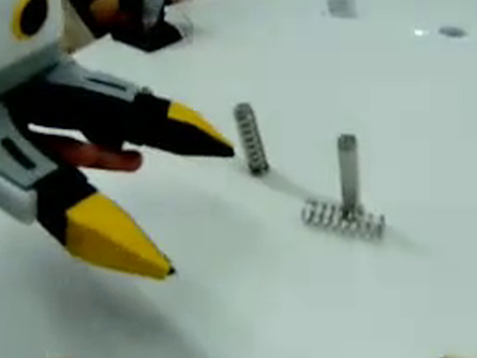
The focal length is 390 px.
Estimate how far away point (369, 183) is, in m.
0.261
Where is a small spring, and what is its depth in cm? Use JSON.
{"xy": [319, 214], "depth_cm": 24.6}
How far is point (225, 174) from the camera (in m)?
0.303
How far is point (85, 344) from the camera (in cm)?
20.5
